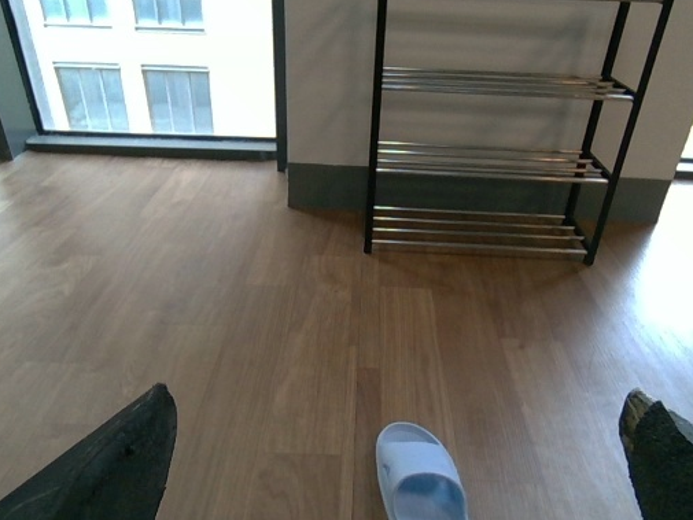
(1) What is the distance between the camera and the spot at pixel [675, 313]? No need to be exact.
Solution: About 101 cm.
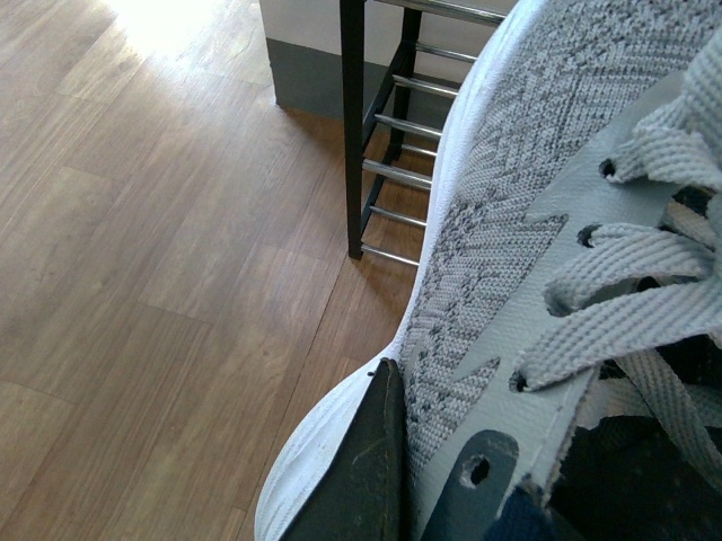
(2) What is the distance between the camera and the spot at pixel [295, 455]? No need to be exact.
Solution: About 13 cm.
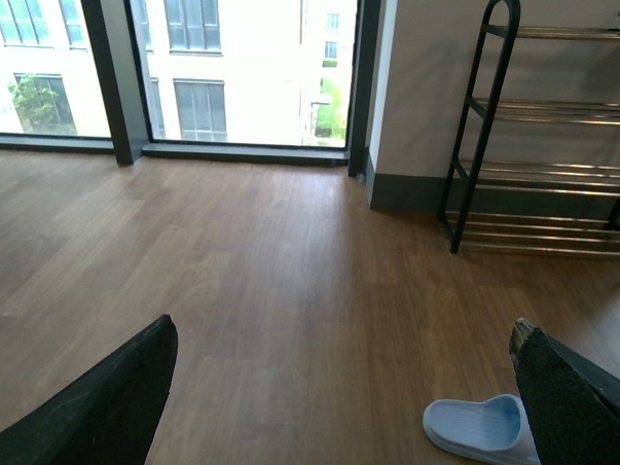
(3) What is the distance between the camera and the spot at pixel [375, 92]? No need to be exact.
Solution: About 134 cm.
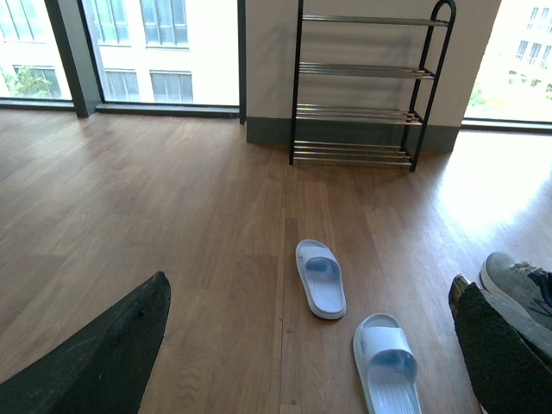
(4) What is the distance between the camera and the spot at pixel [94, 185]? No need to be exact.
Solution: About 120 cm.
